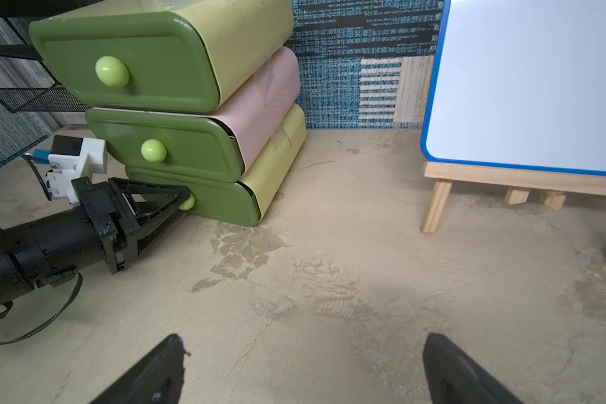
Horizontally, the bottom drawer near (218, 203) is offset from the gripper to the left.
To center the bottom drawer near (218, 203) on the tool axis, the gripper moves 5 inches left and 2 inches down.
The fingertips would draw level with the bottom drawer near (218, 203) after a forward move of 9 inches.
